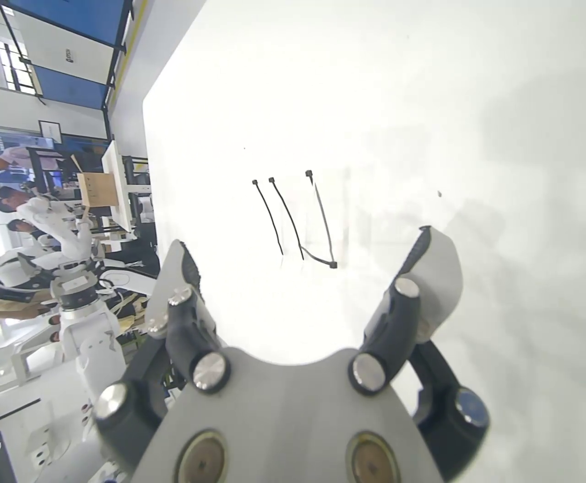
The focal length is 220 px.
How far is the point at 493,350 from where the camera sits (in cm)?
13.4

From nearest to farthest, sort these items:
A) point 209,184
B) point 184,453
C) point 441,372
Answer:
point 184,453 → point 441,372 → point 209,184

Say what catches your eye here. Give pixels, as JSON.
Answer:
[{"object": "black zip ties", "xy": [290, 218]}]

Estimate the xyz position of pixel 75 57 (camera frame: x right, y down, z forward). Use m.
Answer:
(-2.888, -2.252, 2.599)

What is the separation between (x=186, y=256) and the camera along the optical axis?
0.347ft

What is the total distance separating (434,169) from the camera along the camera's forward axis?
145 millimetres

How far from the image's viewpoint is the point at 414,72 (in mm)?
145

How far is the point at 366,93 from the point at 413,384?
0.798 ft

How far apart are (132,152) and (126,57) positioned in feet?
3.71

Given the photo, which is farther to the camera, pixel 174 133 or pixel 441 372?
pixel 174 133

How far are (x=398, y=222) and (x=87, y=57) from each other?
4362 millimetres

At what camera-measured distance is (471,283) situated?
5.43 inches

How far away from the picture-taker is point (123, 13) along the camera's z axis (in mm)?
2138

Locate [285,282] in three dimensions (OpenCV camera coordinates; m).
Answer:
(-0.013, 0.066, 0.266)

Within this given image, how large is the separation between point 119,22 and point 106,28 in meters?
0.18

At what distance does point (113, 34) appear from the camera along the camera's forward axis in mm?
2336

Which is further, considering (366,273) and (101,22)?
(101,22)

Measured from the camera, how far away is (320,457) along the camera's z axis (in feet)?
0.14
